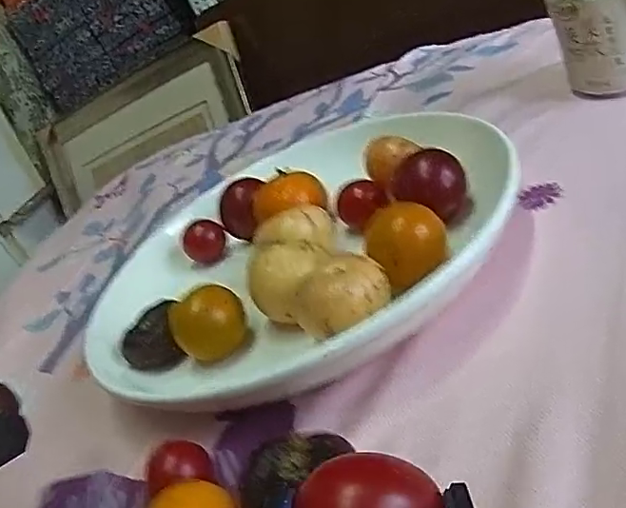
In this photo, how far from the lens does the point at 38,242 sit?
155.3 centimetres

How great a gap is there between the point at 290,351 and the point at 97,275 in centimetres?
30.9

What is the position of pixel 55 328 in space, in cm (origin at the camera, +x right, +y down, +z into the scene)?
(-21.8, 5.6, 46.0)

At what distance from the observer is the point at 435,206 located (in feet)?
0.943

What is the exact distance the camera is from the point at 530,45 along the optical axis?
1.665 feet

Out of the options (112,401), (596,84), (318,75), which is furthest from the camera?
(318,75)

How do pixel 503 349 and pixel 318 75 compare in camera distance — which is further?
pixel 318 75

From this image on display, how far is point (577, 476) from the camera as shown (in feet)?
0.520

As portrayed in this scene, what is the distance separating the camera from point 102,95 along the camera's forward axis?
1.414 meters

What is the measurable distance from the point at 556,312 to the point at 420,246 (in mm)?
63

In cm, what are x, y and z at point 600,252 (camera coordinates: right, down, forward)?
(12.6, -0.4, 23.9)

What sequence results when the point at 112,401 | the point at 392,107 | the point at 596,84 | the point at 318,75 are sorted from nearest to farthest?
the point at 112,401 < the point at 596,84 < the point at 392,107 < the point at 318,75

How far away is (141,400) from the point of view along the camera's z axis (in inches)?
9.39

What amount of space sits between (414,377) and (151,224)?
0.367 m

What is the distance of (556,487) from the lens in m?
0.159

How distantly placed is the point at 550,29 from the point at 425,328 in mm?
421

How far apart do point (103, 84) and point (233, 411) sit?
1.495 metres

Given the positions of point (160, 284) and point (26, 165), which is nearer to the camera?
point (160, 284)

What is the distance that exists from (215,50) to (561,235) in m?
1.134

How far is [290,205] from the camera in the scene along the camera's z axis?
1.122 feet

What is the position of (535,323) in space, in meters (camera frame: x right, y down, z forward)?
(0.089, 0.027, 0.223)

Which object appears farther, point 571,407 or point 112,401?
point 112,401

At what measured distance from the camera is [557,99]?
0.395 metres
